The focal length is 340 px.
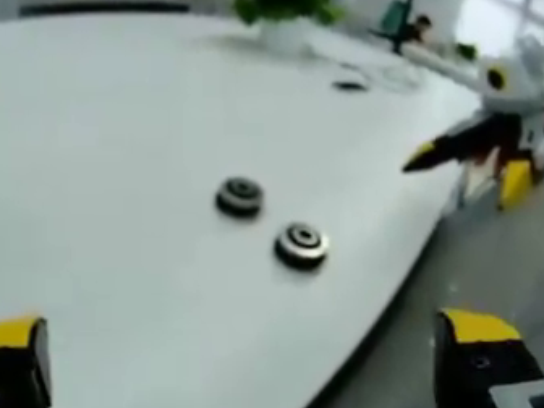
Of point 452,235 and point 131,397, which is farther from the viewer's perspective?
point 452,235

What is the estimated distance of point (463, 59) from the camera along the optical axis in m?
3.454

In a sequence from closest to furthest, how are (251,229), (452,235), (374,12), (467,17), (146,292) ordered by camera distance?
(146,292) → (251,229) → (452,235) → (467,17) → (374,12)

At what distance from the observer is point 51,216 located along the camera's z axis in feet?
0.784

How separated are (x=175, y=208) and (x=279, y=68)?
1.970ft

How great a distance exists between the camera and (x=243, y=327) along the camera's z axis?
219 millimetres

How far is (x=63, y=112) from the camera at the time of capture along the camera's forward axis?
37.0 centimetres

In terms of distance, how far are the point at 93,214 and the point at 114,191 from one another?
36 millimetres

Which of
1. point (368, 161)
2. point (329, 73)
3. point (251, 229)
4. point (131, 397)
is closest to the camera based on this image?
point (131, 397)

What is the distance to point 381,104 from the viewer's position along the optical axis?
29.50 inches

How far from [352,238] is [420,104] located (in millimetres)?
723

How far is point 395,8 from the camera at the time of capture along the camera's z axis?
5.967 ft

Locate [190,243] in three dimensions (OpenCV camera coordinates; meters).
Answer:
(-0.064, 0.032, 0.266)

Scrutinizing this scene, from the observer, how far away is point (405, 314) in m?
0.294

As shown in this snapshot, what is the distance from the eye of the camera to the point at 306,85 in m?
0.714

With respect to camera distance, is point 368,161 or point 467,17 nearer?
point 368,161

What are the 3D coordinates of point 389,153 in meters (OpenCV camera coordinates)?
(0.188, -0.077, 0.524)

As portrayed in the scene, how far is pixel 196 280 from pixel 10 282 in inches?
5.27

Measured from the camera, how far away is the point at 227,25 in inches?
47.28

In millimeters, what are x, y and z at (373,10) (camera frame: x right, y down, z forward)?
(1610, -2848, 4455)

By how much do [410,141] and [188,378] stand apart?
55.4cm

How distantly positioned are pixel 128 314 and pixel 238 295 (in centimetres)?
7.8

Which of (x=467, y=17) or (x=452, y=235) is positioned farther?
(x=467, y=17)
